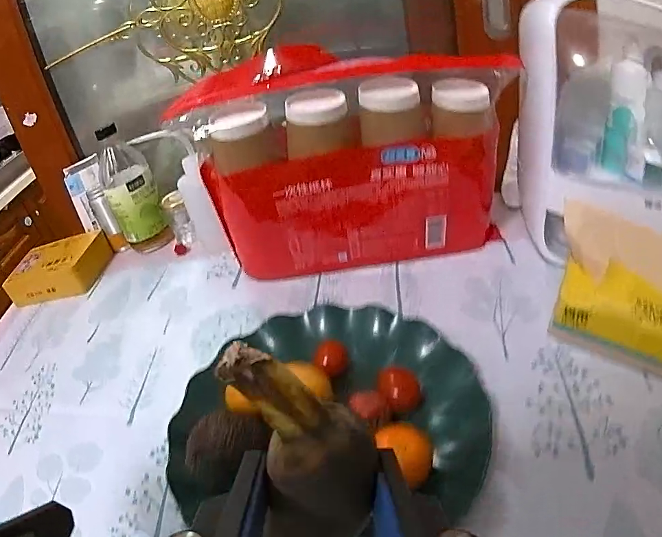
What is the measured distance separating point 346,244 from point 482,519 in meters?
0.29

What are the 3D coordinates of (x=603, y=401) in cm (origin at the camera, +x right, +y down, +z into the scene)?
(22.4, 9.6, 27.6)

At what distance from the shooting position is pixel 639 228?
0.32m

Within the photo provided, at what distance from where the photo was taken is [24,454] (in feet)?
1.04

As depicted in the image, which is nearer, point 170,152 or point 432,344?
point 432,344

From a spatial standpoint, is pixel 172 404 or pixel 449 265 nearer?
pixel 172 404

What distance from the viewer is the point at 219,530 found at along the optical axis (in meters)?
0.07

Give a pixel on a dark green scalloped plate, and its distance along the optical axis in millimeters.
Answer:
(461,388), 290 millimeters

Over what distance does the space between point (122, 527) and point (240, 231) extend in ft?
0.97

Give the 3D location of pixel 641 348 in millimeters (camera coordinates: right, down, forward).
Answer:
(263, 52, 279)

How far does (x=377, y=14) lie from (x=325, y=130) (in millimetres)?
269

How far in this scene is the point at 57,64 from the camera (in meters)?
0.51

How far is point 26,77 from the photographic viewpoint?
0.49 metres

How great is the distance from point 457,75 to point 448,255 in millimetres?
197

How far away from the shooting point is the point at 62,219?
2.194 ft

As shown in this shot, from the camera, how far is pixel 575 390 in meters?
0.29

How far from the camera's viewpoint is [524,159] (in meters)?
0.41

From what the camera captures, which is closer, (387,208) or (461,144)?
(461,144)
